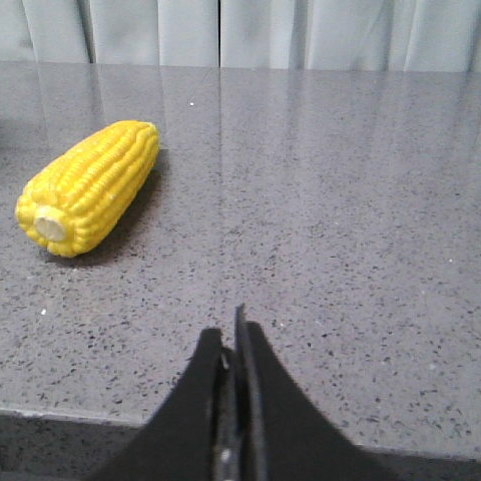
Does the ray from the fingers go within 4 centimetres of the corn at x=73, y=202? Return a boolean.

false

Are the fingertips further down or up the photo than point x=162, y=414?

up

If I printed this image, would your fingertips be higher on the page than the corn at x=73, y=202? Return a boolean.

false

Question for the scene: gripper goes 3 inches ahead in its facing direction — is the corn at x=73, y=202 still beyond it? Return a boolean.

true

